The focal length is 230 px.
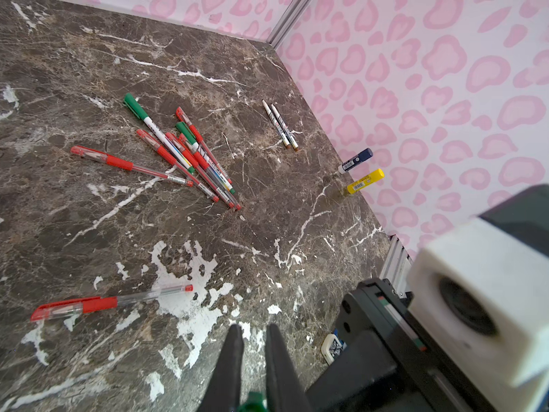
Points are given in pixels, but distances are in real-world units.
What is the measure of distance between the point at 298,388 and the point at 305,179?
0.52 meters

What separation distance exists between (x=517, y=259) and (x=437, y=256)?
1.7 centimetres

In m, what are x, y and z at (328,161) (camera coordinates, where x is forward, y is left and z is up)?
(0.688, -0.153, 0.121)

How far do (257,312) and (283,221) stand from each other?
0.558 feet

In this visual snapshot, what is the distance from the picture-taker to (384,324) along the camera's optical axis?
0.13 m

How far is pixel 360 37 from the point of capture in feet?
2.20

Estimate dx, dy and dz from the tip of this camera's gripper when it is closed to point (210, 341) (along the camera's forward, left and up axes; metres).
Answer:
(0.188, 0.071, -0.108)

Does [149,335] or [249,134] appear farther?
[249,134]

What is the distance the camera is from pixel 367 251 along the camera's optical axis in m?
0.63

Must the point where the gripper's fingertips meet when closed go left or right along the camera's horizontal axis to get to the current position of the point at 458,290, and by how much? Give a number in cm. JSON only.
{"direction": "right", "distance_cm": 6.6}

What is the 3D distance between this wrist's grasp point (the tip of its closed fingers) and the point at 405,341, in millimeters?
85

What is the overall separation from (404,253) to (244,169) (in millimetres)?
609

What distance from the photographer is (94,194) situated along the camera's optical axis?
0.832ft

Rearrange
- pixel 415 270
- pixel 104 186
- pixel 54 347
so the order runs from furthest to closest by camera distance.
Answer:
pixel 104 186 → pixel 54 347 → pixel 415 270

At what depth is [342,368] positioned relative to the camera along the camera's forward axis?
117 mm

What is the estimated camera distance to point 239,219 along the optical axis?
0.39 metres

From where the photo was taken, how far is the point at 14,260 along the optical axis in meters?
0.19

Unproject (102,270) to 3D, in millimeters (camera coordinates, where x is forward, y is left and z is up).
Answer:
(233, 187, -65)

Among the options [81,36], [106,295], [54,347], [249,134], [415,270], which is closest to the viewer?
[415,270]

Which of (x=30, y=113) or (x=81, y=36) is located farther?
(x=81, y=36)

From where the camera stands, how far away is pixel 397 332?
0.13 metres

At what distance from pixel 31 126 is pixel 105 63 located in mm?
151

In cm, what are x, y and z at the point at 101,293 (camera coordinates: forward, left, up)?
(22.5, 18.2, -8.5)

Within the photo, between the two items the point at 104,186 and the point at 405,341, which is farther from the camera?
the point at 104,186

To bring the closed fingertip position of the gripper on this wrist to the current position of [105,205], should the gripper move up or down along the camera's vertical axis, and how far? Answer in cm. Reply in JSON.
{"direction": "up", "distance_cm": 5.2}

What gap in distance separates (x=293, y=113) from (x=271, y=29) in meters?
0.30

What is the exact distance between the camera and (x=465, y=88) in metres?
0.60
